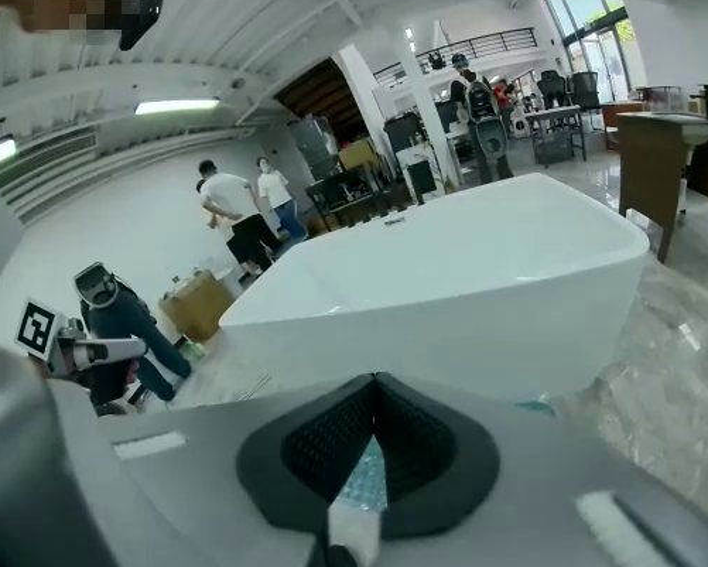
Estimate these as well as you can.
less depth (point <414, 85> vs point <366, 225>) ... Point <366, 225>.
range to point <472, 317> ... 0.42 meters.
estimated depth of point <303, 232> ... 2.33 meters.
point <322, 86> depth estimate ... 3.02 meters.
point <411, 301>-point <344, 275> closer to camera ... Point <411, 301>.
